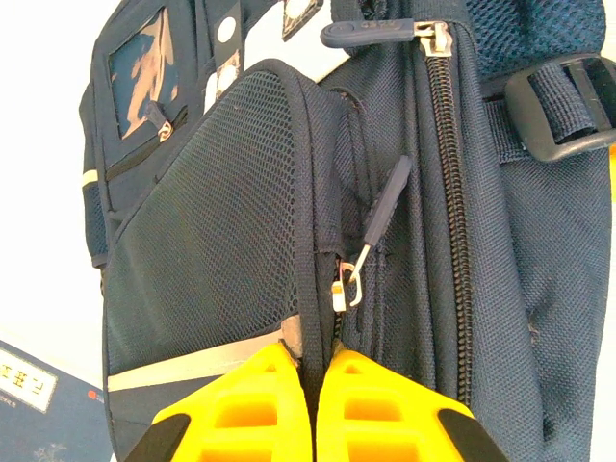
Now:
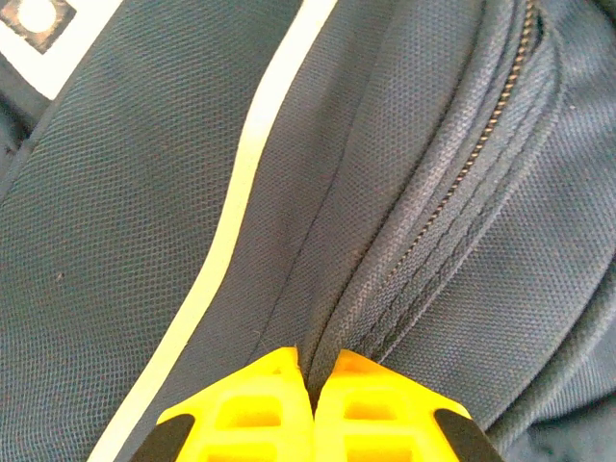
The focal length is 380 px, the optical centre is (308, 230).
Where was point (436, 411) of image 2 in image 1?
on the gripper
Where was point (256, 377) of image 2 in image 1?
on the gripper
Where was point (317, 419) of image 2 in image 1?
on the gripper
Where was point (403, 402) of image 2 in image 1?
on the gripper
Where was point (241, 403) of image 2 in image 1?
on the gripper
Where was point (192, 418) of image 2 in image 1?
on the gripper
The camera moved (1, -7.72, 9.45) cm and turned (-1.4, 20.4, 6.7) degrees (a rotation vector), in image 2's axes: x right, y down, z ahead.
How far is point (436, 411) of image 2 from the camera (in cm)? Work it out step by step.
Same point in image 1: it moves with the camera, so can't triangulate
Depth ≈ 6.2 cm
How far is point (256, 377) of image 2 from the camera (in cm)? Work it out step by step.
Same point in image 1: it moves with the camera, so can't triangulate
Depth ≈ 7.5 cm
